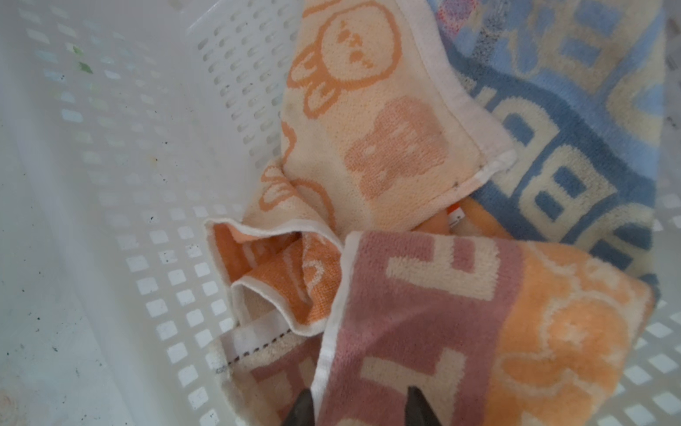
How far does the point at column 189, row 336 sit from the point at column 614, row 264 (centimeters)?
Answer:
20.8 cm.
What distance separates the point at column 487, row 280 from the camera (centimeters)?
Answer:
10.7 cm.
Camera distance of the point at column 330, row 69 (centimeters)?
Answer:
17.0 cm.
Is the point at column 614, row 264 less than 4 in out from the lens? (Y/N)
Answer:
N.
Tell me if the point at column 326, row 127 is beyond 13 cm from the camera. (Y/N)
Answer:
Y.
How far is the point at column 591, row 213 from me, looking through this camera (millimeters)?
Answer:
144 mm.
